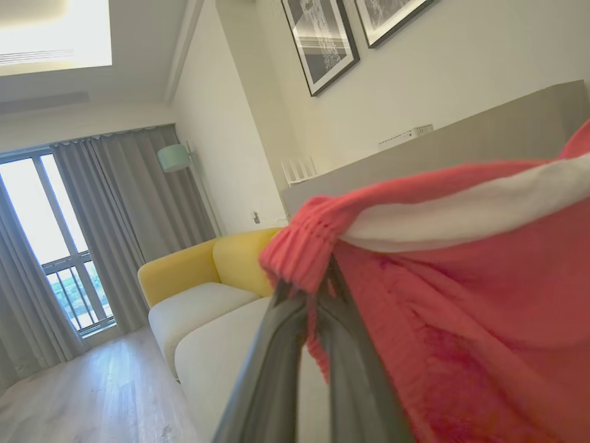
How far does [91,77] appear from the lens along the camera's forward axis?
2.720 m

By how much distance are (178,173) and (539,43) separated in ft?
11.285

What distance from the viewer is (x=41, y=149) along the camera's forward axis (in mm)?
3036

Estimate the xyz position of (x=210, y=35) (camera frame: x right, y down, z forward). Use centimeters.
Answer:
(-58.0, -127.8, 212.3)

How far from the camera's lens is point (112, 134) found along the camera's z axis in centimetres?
330.6

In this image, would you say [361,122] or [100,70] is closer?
[361,122]

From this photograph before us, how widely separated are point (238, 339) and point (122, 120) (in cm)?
312.7

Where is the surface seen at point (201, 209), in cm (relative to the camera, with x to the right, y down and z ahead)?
(-112.0, -14.2, 366.5)

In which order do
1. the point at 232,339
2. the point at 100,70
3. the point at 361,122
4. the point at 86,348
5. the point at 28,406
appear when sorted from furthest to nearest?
the point at 86,348 → the point at 100,70 → the point at 28,406 → the point at 361,122 → the point at 232,339

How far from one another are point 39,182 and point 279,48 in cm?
283.0

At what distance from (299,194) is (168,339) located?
107.6 cm

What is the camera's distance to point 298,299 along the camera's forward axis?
0.078 metres

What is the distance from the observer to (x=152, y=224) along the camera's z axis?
11.136 feet

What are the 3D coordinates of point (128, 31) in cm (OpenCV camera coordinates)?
(-125.1, -142.5, 231.4)

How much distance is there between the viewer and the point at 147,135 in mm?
3486

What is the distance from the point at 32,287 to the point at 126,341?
3.413 feet

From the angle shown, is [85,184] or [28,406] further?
[85,184]

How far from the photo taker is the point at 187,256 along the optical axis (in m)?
2.679

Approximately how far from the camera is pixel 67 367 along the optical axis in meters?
2.648

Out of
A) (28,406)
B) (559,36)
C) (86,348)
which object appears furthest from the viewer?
(86,348)

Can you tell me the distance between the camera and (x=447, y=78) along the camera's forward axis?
114.8 cm

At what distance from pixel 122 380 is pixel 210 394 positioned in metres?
1.564

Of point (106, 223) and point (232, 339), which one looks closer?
point (232, 339)
